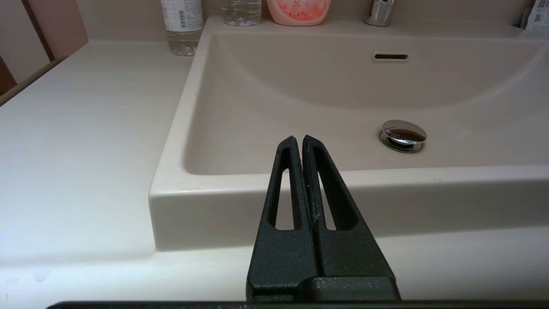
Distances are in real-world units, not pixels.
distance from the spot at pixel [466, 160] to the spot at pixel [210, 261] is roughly 36 cm
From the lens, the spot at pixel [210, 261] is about 18 cm away.
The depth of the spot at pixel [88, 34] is 49 cm.
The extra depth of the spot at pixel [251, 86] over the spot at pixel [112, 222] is 22 cm.
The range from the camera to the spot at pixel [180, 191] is 16 cm.
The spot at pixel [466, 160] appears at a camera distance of 37 cm.
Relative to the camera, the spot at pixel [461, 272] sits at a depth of 18 cm.
